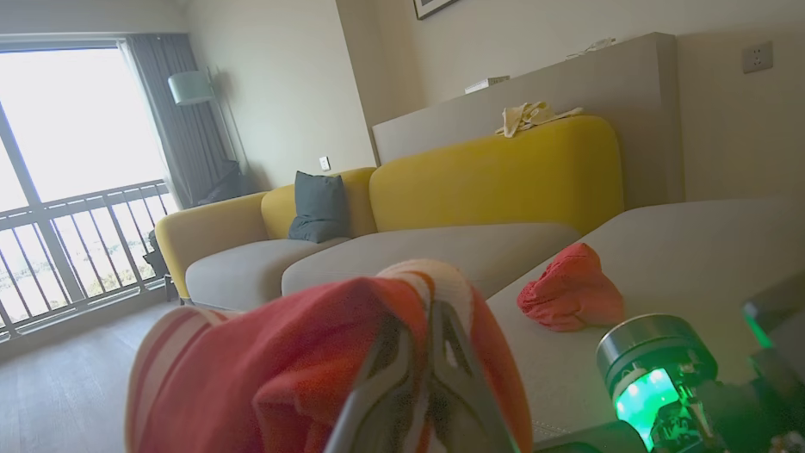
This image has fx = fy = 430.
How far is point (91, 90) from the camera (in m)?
2.864
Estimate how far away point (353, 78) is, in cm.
225.1
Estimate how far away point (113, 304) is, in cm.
297.1
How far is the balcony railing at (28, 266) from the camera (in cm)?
276.9
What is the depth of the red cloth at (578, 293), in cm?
60.9
